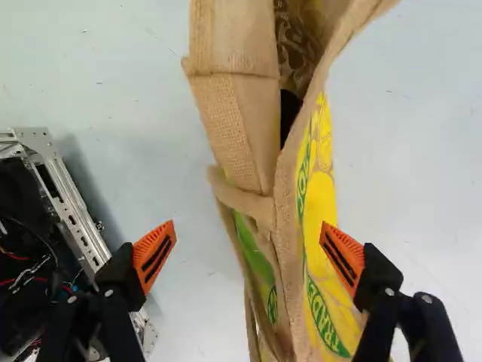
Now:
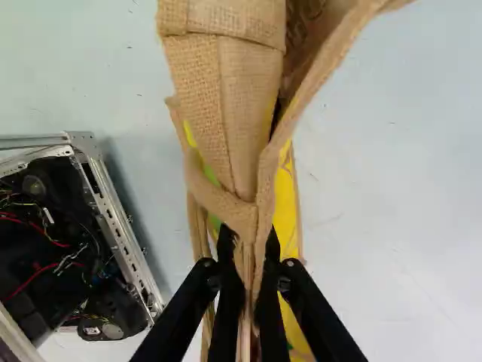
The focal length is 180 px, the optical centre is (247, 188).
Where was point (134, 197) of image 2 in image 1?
[104, 201]
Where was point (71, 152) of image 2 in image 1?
[22, 152]
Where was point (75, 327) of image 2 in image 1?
hidden
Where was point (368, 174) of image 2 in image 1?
[366, 154]
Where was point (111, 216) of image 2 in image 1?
[74, 223]
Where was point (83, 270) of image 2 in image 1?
[46, 285]
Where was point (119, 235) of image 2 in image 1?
[86, 244]
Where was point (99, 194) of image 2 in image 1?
[58, 198]
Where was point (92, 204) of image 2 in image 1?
[50, 209]
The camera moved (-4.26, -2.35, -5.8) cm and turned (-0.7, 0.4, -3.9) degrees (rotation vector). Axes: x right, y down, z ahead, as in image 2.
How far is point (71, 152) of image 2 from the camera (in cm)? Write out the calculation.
In image 1: (22, 152)
Lens distortion: too large to triangulate
Depth ≈ 36.8 cm
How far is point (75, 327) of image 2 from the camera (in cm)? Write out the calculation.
In image 1: hidden, so can't triangulate
Depth ≈ 44.5 cm
